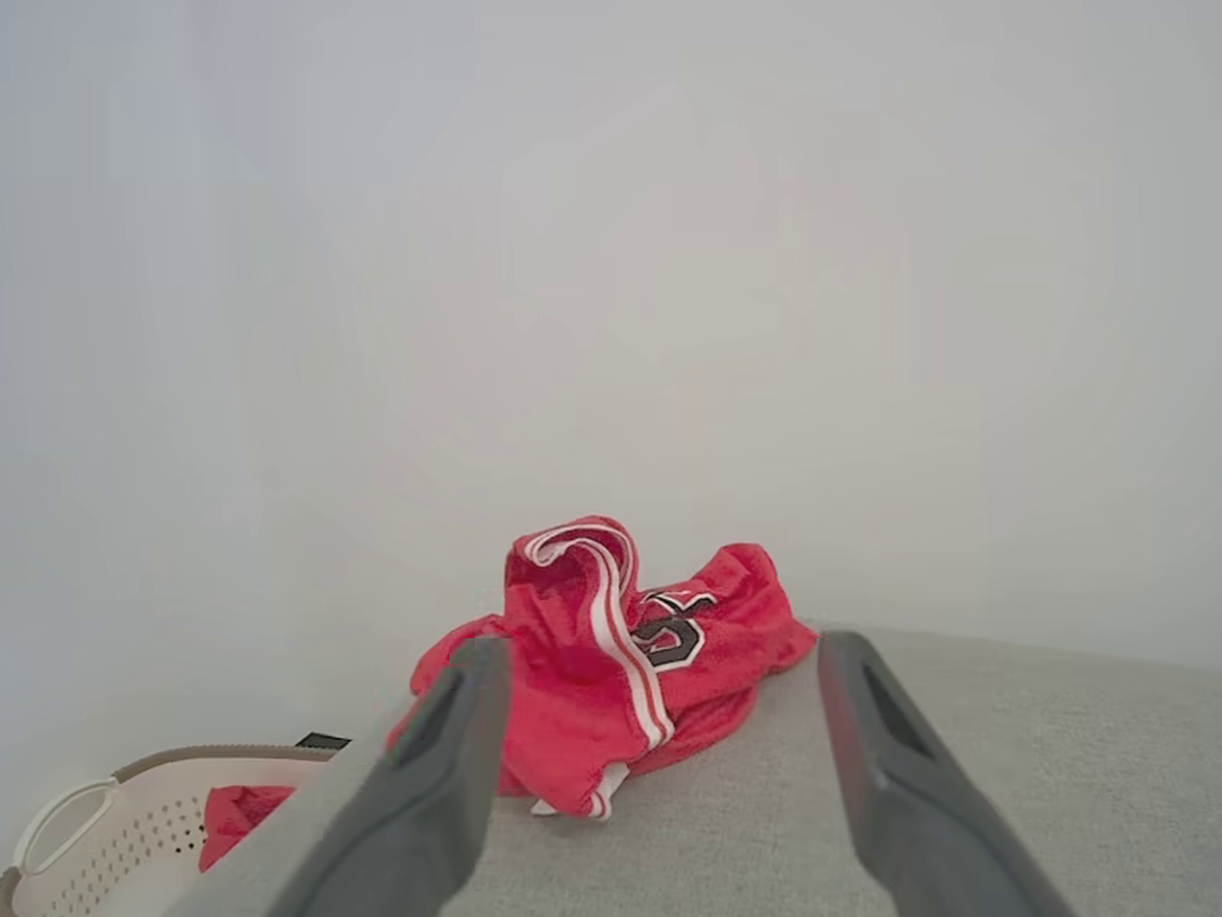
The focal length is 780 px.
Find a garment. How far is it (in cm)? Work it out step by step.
Location: (638, 665)
Edge pixels: (517, 540), (700, 749)
Apparent size = √((700 − 517)² + (749 − 540)²) = 278 px
True size ≈ 13.8 cm
Depth = focal length × true size ÷ apparent size = 780 × 13.8 ÷ 278 = 38.7 cm
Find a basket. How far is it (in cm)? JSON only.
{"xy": [83, 900], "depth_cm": 65.6}
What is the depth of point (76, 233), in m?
0.64
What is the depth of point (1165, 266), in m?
0.57
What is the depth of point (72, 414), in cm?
65.2
